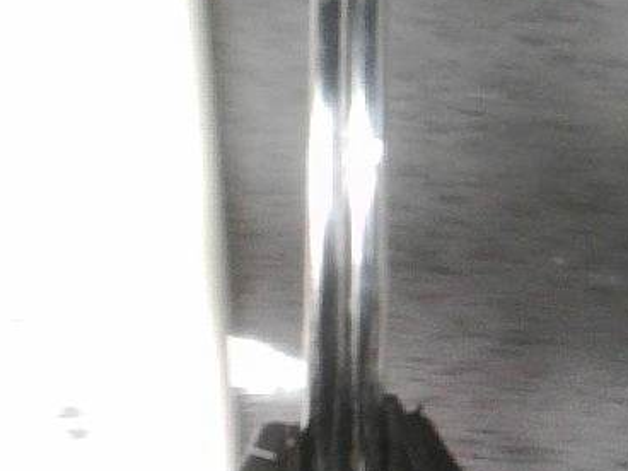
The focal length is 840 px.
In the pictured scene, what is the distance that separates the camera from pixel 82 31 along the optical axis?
204mm

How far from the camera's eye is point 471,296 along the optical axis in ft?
0.686

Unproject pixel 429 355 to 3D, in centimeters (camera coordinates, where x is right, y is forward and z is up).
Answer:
(2.9, 21.1, -3.0)

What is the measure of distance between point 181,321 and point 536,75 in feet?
0.348

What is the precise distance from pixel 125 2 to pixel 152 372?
0.090 metres

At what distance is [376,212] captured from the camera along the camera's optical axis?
0.206 m

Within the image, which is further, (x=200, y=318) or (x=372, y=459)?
(x=200, y=318)

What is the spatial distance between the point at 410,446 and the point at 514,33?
131 millimetres

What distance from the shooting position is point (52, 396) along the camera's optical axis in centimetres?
21.3

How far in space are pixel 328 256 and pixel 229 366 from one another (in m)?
0.099

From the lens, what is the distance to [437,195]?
20.7 centimetres

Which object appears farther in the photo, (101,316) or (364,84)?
(101,316)

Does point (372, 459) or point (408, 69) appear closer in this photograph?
point (372, 459)

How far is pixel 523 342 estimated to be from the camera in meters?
0.210

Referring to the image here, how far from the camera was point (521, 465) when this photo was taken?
0.698 feet

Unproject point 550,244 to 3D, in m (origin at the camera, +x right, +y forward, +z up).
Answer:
(0.059, 0.207, -0.002)

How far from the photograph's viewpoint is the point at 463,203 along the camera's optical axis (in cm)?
20.7

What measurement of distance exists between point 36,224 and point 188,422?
2.44 inches

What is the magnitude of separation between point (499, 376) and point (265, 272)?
0.065 metres

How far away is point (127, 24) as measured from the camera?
0.668 feet

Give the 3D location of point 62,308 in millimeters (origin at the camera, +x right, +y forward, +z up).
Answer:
(-63, 211, -18)
